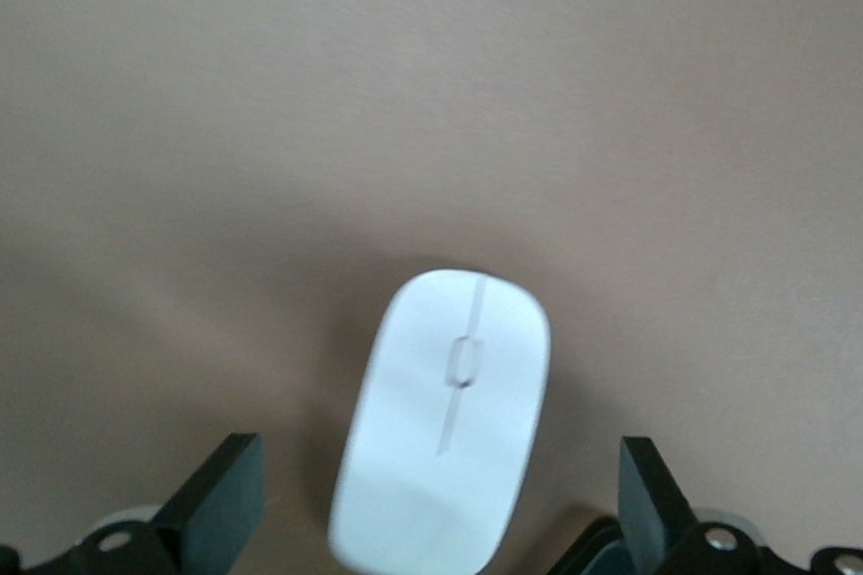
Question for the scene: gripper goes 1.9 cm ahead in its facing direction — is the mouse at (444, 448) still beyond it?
Yes

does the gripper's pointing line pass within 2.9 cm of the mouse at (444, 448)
Yes

